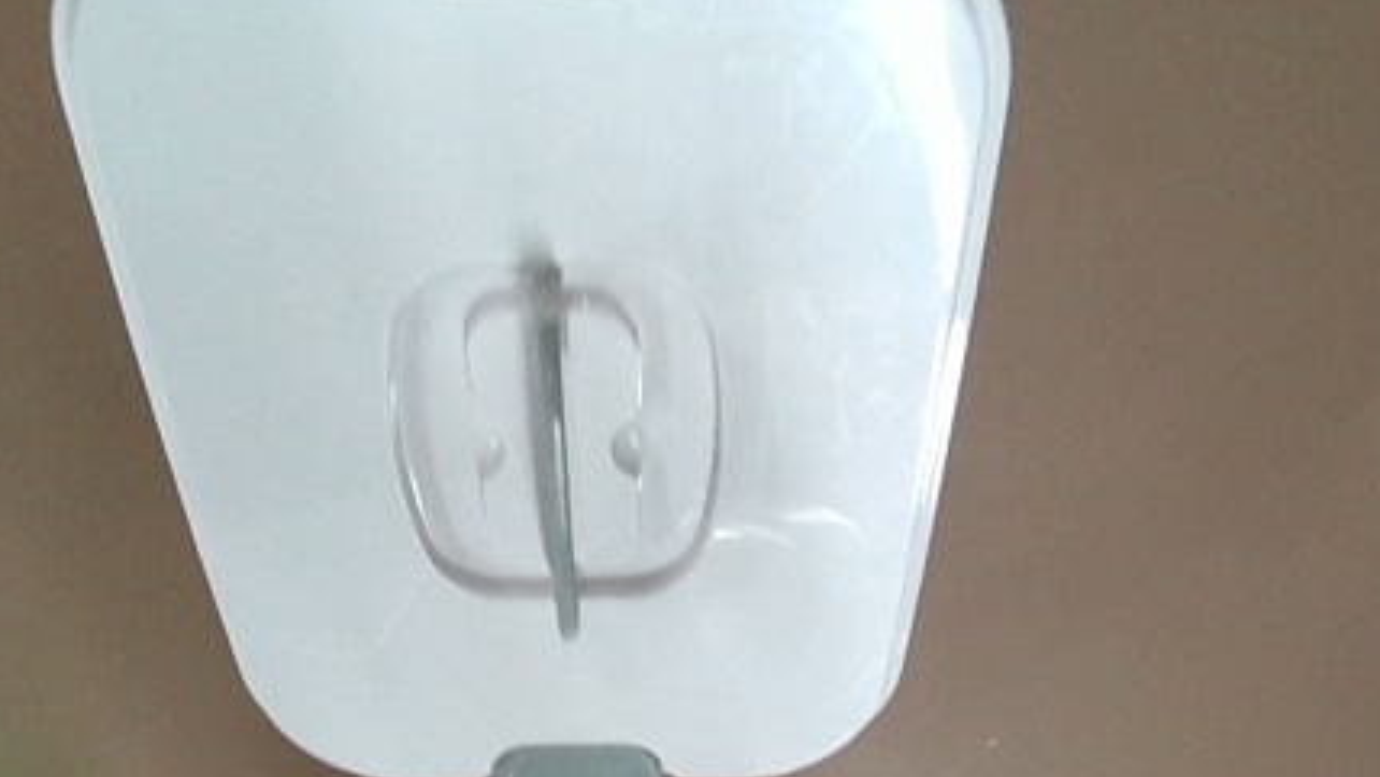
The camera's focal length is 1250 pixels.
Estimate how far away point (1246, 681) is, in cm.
68.6
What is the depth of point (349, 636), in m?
0.427
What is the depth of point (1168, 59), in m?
0.460
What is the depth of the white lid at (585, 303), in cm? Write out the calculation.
True size ≈ 23.5 cm
Edge pixels: (124, 303), (972, 303)
Apparent size = 972 - 124 = 848 px
Distance = focal length · true size / apparent size = 1250 · 23.5 / 848 = 34.6 cm
